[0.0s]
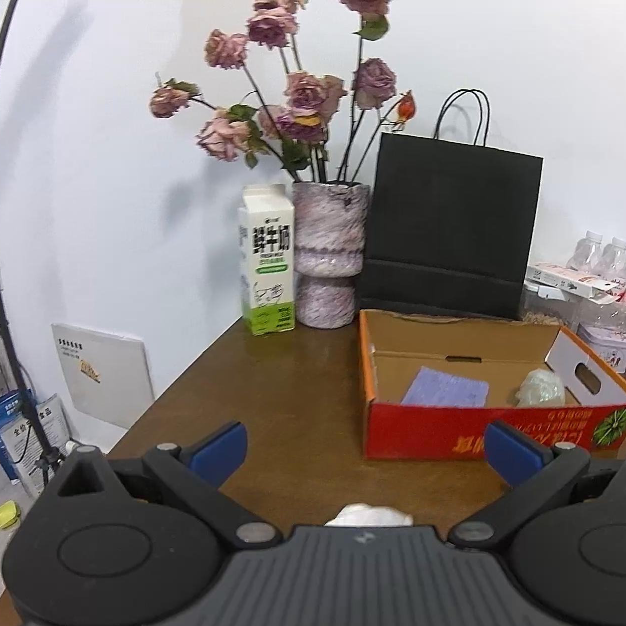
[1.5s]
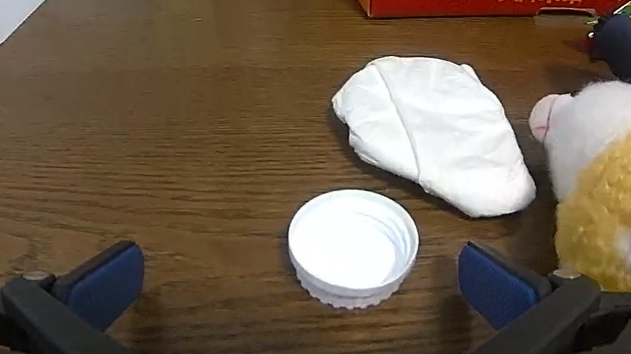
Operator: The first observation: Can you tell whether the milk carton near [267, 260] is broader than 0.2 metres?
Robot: No.
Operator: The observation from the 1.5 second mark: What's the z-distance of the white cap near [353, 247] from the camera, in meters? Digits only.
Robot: 0.151
